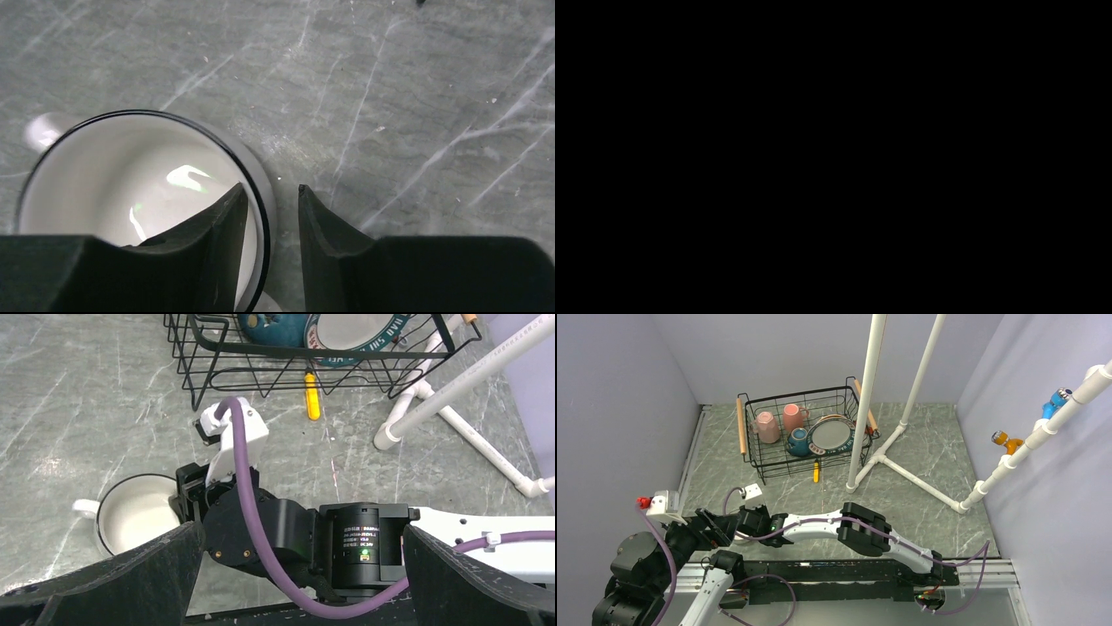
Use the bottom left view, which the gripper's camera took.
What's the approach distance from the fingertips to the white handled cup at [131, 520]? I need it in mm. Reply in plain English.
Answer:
Counting only the direction the gripper points, the white handled cup at [131, 520] is ahead of the jaw tips by 144 mm.
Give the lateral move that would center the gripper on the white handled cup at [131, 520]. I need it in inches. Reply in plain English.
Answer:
To line the gripper up with the white handled cup at [131, 520], it needs to move 8.4 in to the left.
